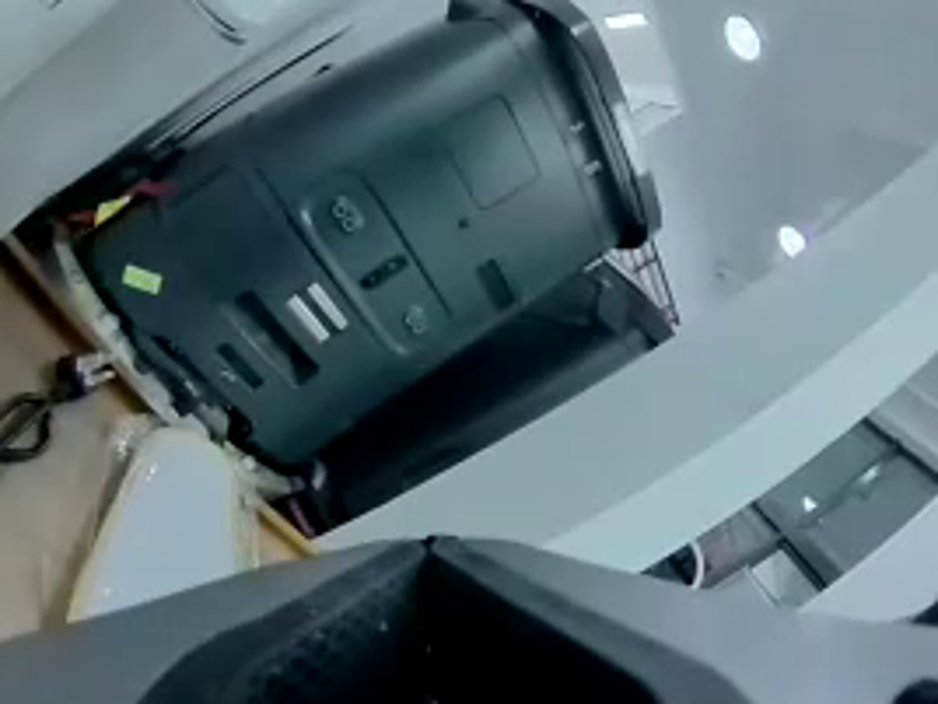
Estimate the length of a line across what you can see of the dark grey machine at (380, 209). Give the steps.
Physical size ≈ 54.3 cm
Edges: (303, 91), (470, 346)
Size in pixels = √((470 - 303)² + (346 - 91)²) = 305 px
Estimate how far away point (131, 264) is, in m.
0.790
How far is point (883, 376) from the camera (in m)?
0.753
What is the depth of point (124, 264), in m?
0.789
